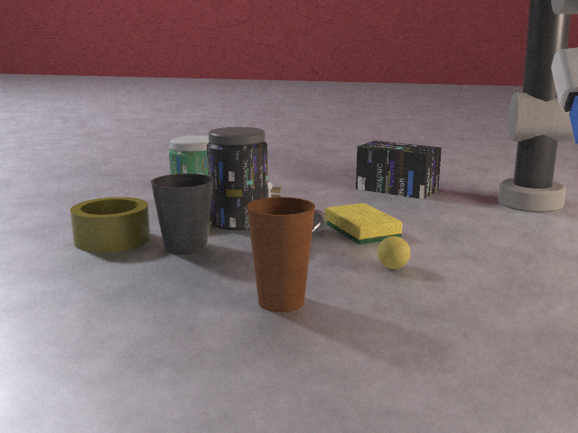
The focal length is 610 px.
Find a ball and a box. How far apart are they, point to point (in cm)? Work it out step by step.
Ball: pixel (394, 253), depth ≈ 72.3 cm
Box: pixel (398, 169), depth ≈ 106.3 cm
Offset across the image ≈ 14.2 cm
Depth offset = 106.3 - 72.3 = 34.0 cm
Distance = √(offset across the image² + depth offset²) = √(14.2² + 34.0²) = 36.8 cm
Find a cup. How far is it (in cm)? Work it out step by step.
Position in the image: (281, 250)
Edge pixels: (280, 197), (280, 311)
Size in the image = 311 - 197 = 114 px
Physical size ≈ 12.1 cm
Distance = focal length × physical size / size in the image = 610 × 12.1 / 114 = 64.7 cm
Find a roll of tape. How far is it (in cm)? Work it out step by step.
Position in the image: (110, 226)
Edge pixels: (72, 227), (148, 221)
Size in the image = √((148 - 72)² + (227 - 221)²) = 76 px
Physical size ≈ 9.7 cm
Distance = focal length × physical size / size in the image = 610 × 9.7 / 76 = 77.9 cm
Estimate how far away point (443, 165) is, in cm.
131.7
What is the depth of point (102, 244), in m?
0.798
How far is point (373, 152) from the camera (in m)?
1.082
